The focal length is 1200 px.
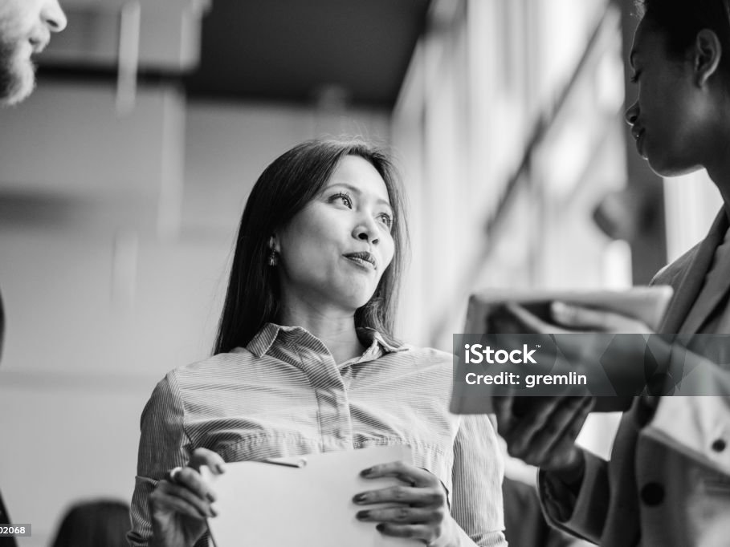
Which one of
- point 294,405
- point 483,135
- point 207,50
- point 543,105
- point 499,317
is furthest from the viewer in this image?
point 207,50

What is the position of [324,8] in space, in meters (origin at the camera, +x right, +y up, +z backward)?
(-0.31, 1.99, -8.99)

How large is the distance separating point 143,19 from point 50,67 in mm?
897

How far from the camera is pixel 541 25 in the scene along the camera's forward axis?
6.77 metres

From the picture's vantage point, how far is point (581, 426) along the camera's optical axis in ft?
5.44

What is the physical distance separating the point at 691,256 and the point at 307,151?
0.75 meters

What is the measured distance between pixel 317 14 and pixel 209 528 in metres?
7.64

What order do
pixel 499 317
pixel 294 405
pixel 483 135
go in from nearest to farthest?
pixel 499 317, pixel 294 405, pixel 483 135

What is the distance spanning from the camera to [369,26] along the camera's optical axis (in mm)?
9281

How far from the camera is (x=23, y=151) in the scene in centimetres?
718

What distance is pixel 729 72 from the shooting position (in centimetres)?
181

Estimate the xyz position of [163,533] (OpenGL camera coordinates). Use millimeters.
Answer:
(-312, -403, -1855)

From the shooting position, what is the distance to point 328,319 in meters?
2.21

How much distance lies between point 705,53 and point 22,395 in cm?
805

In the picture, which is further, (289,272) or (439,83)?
(439,83)

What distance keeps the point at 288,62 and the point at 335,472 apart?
8.32 metres

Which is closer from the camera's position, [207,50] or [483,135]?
[483,135]

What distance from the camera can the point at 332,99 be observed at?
408 inches

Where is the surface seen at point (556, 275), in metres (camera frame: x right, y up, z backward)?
(1.01, -0.01, -6.32)

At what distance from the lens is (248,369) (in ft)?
6.95

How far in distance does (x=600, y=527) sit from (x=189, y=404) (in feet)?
2.34

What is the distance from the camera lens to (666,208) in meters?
4.63
